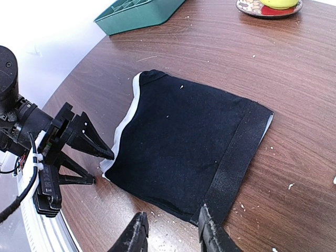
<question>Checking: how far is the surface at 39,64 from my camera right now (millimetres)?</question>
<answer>532</answer>
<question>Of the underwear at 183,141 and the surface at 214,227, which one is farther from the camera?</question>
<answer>underwear at 183,141</answer>
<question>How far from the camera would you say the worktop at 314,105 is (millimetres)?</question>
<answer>175</answer>
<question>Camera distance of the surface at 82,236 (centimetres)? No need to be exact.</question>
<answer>22</answer>
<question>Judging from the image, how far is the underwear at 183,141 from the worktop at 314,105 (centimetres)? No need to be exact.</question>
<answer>18</answer>
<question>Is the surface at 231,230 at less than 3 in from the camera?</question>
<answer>No</answer>
